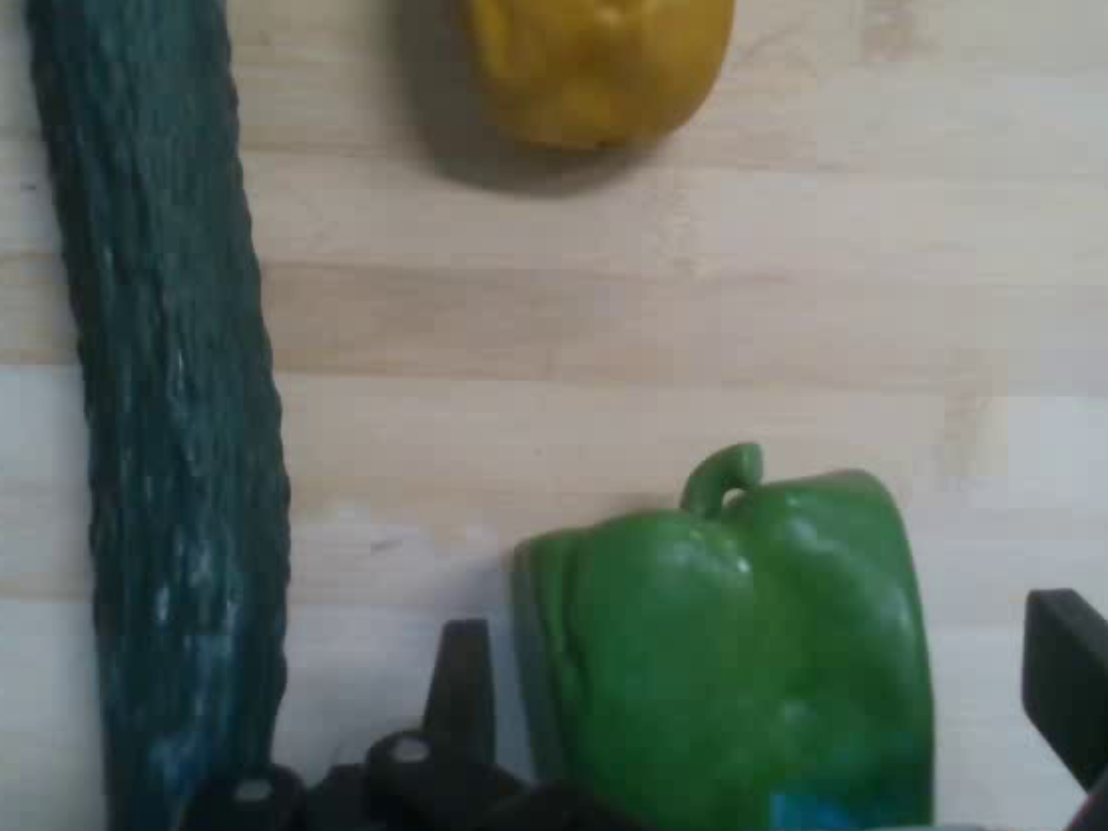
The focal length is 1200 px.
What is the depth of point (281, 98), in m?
0.26
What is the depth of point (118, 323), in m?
0.22
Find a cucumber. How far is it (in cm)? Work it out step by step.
Position in the image: (134, 84)
Edges: (91, 442), (279, 422)
Apparent size = √((279 - 91)² + (442 - 422)²) = 189 px
Actual size ≈ 3.4 cm
Depth = focal length × actual size / apparent size = 1200 × 3.4 / 189 = 21.6 cm
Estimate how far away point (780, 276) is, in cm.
25.9
